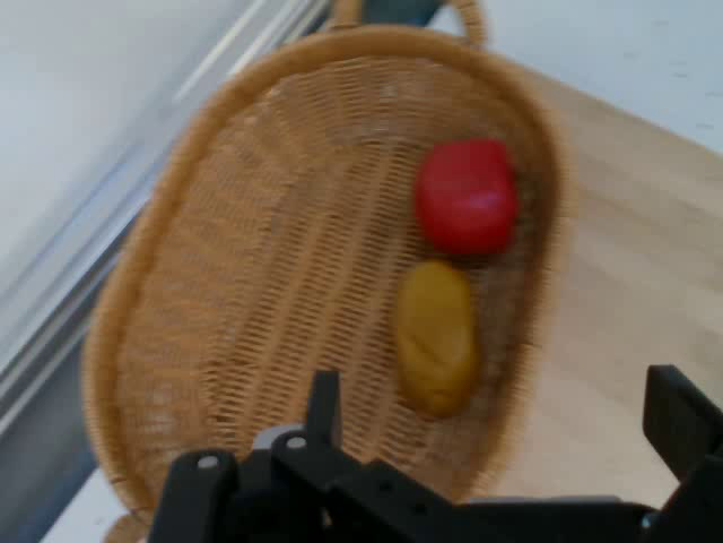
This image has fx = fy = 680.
What distance separates the red bell pepper @ [465, 196] from the camera in millimetres?
413 millimetres
Compute the depth of the basket @ [250, 284] in camera coordinates. Answer in millimetres.
490 millimetres
Work out whether the spot at [147, 184] or the spot at [168, 402] is the more distant one.
the spot at [147, 184]
